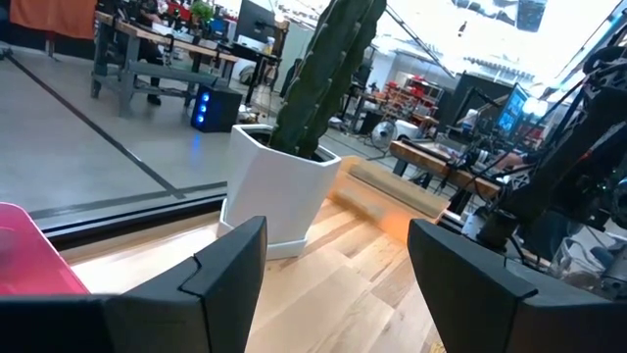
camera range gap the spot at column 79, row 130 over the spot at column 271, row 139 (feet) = 7
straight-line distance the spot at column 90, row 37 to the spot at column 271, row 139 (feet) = 13
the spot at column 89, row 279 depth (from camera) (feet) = 1
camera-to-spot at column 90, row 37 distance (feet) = 11
